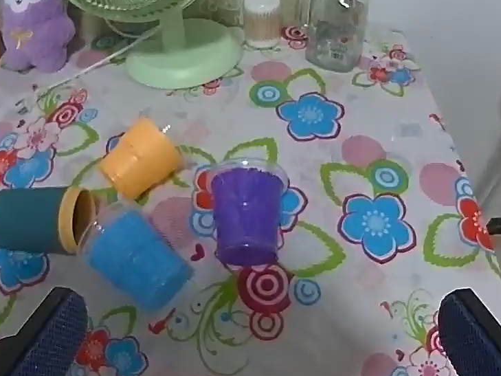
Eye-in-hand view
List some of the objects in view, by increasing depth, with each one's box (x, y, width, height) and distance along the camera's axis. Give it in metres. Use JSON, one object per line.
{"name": "blue plastic cup", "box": [81, 203, 111, 109], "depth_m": 0.332}
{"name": "purple plastic cup", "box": [210, 159, 78, 108], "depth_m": 0.367}
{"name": "orange cup", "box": [98, 117, 83, 83], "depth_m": 0.413}

